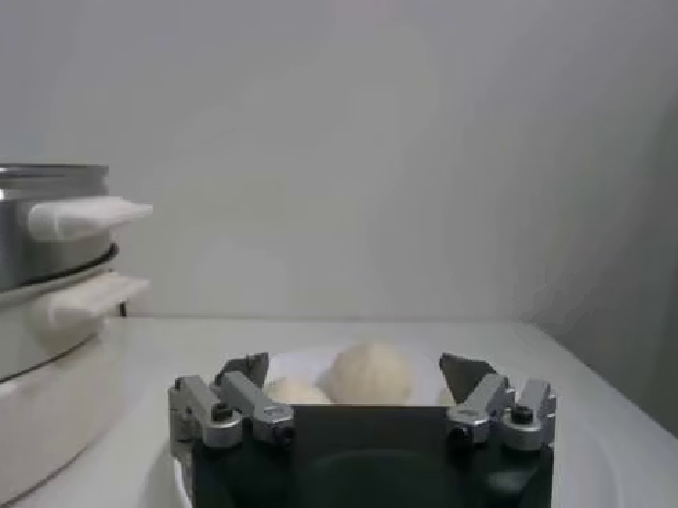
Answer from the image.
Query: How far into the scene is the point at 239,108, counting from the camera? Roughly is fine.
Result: 57cm
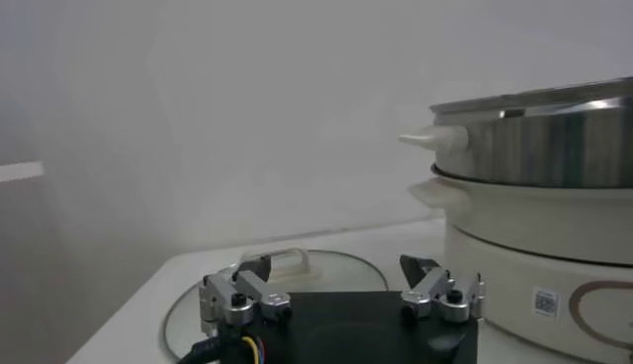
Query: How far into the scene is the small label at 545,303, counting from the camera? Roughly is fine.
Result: 26cm
